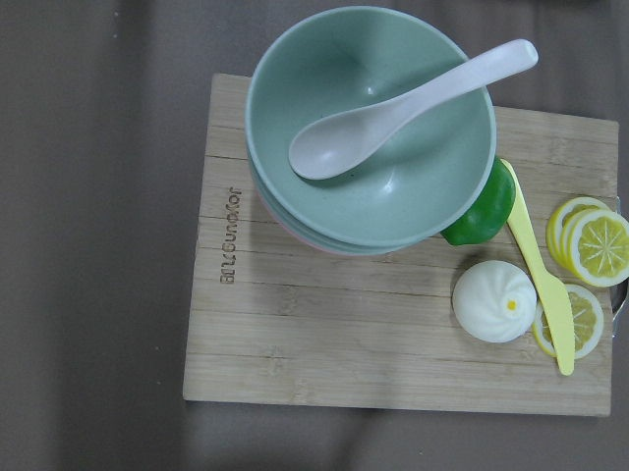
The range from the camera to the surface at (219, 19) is 352 millimetres.
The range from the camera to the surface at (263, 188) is 241 millimetres.
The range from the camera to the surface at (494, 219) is 313 millimetres.
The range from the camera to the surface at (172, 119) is 343 millimetres.
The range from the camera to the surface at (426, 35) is 264 millimetres.
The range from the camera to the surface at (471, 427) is 353 millimetres.
